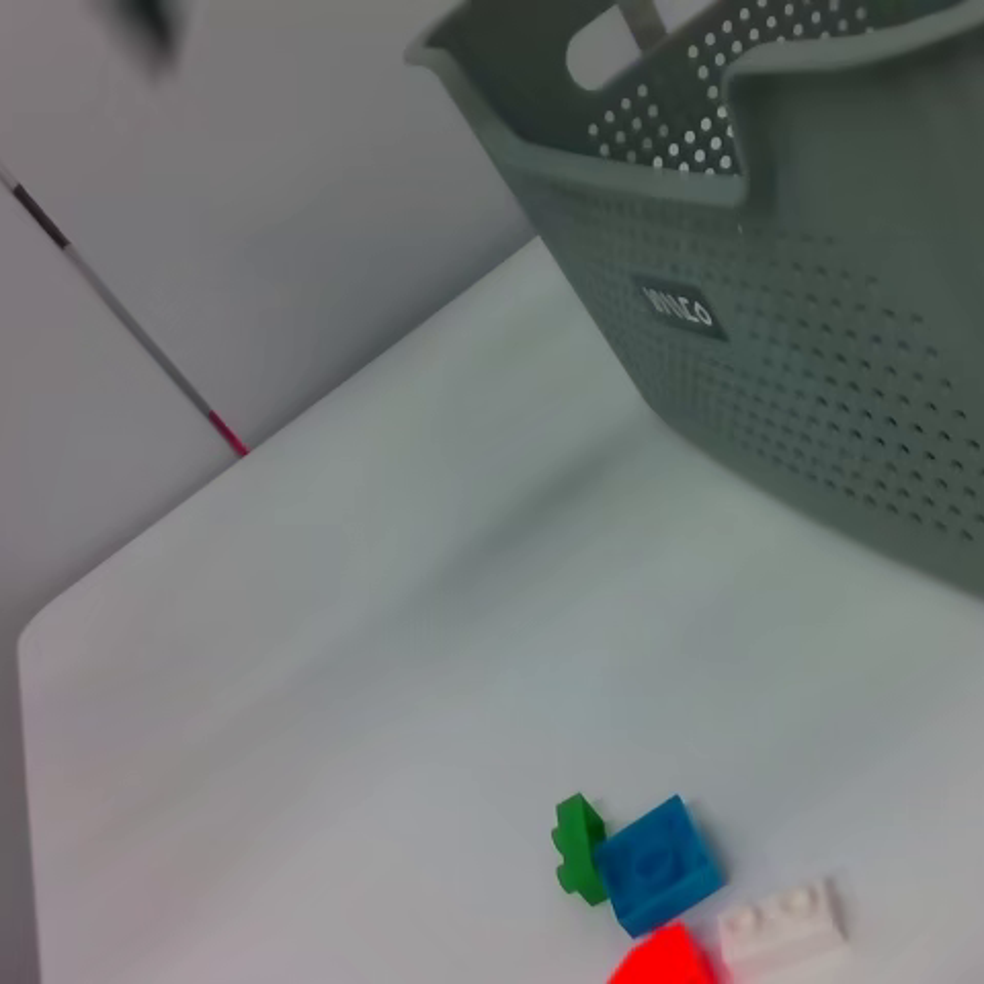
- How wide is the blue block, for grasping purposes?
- around 1.3in
